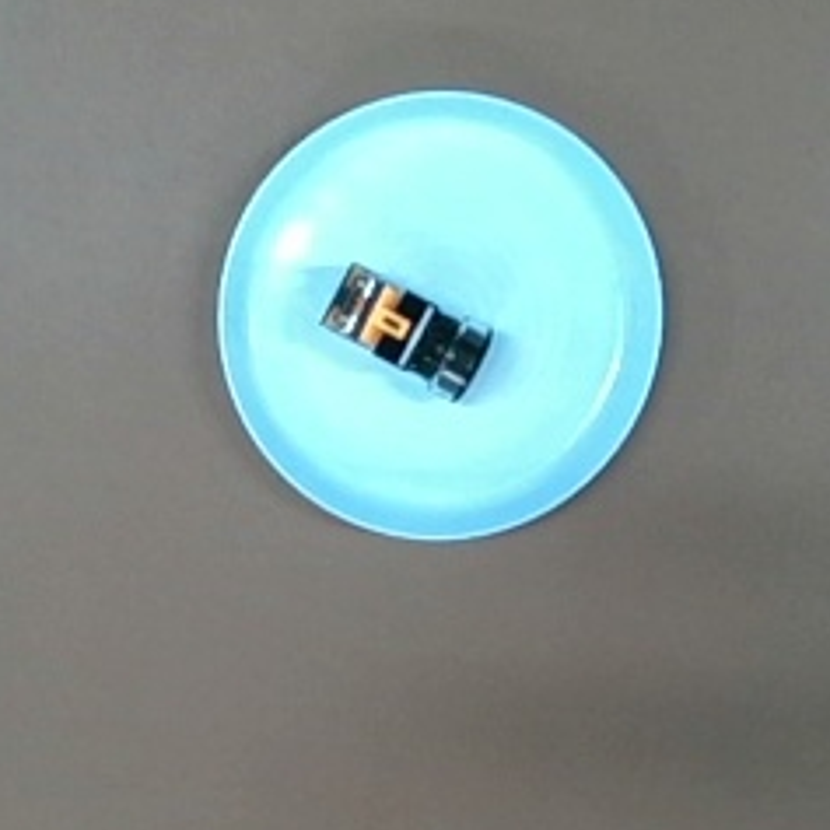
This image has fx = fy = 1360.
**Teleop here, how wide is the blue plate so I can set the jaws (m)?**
Around 0.184 m.

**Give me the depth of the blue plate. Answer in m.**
Around 0.572 m.

